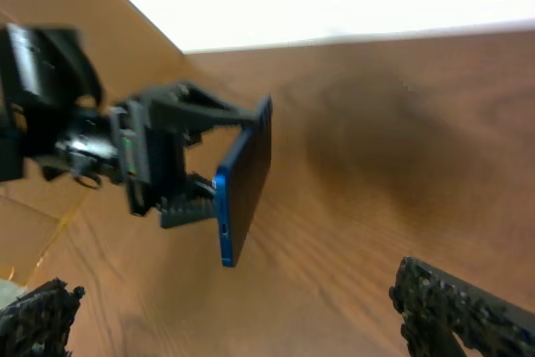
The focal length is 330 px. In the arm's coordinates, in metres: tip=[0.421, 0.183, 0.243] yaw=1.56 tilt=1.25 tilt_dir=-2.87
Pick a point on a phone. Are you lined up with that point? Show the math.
Phone: at (244, 166)
Spot straight below the gripper: below the picture
Error right in the picture: about -0.026 m
Error up in the picture: about 0.108 m
Picture right, in the arm's axes = (cos(yaw), sin(yaw)) = (cos(1.56), sin(1.56)) = (0.011, 1.000)
Picture up, in the arm's axes = (-sin(yaw), cos(yaw)) = (-1.000, 0.011)
Move = error right * picture right + error up * picture up = -0.026 * (0.011, 1.000) + 0.108 * (-1.000, 0.011) = (-0.108, -0.025) m
New position = tip + move = (0.421, 0.183) + (-0.108, -0.025) = (0.313, 0.158) m
Distance to move = sqrt((-0.108)^2 + (-0.025)^2) = 0.111 m
Lined up (within 0.02 m)? 0.111 >= 0.02, so no
